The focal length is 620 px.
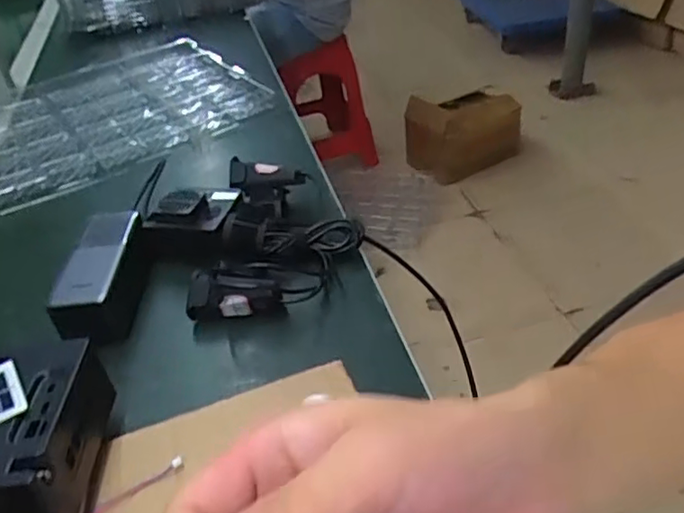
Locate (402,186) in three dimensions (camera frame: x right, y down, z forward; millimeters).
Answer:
(199, -227, 2004)

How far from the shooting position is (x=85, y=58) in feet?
4.075

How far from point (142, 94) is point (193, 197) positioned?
42.2 cm

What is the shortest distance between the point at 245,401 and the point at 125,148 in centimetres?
47.2

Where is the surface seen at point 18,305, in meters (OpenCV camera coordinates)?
(-0.308, 0.047, 0.603)

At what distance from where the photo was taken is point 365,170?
7.179ft

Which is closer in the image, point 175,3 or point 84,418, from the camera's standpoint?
point 84,418

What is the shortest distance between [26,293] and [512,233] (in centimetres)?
160.5

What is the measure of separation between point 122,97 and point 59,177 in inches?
9.12

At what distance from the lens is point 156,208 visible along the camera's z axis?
590 millimetres

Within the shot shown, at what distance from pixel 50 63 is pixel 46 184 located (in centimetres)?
67.9

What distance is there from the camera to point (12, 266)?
645mm

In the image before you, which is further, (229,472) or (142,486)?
(142,486)

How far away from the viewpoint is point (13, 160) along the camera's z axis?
0.810 metres

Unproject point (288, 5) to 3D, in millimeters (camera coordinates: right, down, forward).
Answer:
(-151, -713, 1764)

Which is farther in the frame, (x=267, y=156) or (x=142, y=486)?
(x=267, y=156)

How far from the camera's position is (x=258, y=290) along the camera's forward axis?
521mm

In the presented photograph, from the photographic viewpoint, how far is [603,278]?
195.3cm

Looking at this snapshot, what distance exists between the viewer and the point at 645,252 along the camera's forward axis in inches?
78.11

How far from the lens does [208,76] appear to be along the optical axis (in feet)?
3.168

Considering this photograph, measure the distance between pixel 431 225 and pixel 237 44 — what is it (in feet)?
2.909

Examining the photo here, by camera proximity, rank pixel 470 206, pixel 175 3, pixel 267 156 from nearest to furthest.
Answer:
pixel 267 156, pixel 175 3, pixel 470 206

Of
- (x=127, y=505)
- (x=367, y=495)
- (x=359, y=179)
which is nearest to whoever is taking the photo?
(x=367, y=495)
